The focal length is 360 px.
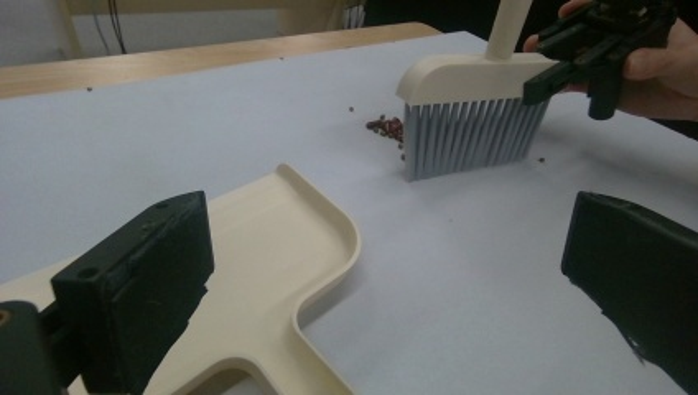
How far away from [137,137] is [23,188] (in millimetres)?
79

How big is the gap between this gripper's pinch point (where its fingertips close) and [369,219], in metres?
0.15

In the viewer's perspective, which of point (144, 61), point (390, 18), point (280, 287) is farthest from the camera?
point (390, 18)

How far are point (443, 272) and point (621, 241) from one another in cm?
16.6

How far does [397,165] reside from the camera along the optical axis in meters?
0.31

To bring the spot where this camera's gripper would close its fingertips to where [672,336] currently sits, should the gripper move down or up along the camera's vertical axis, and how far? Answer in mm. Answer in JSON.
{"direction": "down", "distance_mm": 24}

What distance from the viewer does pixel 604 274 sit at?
0.257 feet

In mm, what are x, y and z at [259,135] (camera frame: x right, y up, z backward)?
(-77, 53, -307)

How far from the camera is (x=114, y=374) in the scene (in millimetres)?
58

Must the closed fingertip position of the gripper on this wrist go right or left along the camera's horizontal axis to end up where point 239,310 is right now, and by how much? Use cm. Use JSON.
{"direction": "left", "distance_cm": 6.8}

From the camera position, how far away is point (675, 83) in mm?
304

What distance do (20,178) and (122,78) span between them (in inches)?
6.80

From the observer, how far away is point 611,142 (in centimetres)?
42.7

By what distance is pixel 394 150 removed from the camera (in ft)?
1.07

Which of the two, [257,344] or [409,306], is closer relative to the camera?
[257,344]

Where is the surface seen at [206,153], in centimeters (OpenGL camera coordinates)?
(-11.1, 3.4, -27.7)

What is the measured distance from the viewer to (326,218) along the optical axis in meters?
0.24

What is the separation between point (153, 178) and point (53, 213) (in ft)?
0.19

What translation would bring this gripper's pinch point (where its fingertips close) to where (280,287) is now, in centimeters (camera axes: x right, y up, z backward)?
(-4.9, -4.9, -9.1)

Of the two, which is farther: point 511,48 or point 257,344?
point 511,48

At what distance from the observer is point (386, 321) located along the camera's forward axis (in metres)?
0.20

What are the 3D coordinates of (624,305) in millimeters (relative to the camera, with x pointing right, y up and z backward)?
(58, -23, -74)

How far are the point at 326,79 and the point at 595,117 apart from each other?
289mm

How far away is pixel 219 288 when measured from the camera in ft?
0.64

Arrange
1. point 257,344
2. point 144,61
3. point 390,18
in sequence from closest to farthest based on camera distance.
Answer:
point 257,344, point 144,61, point 390,18

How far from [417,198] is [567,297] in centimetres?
12.3

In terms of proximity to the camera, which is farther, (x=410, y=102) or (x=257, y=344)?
(x=410, y=102)
